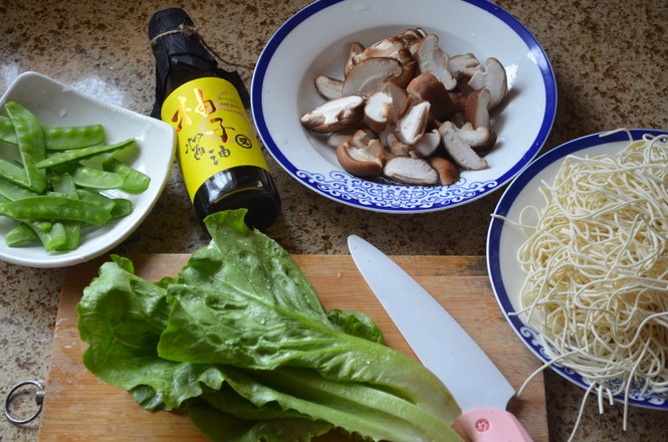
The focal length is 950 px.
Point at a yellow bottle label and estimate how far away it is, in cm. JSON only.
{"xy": [210, 131], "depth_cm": 62.1}
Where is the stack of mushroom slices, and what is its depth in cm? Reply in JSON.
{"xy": [409, 111], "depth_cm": 64.9}
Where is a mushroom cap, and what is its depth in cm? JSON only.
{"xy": [335, 115], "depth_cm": 65.3}
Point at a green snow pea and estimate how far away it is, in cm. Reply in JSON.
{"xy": [83, 154], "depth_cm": 62.7}
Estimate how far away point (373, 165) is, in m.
0.631
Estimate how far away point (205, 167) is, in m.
0.613
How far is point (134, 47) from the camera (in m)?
0.720
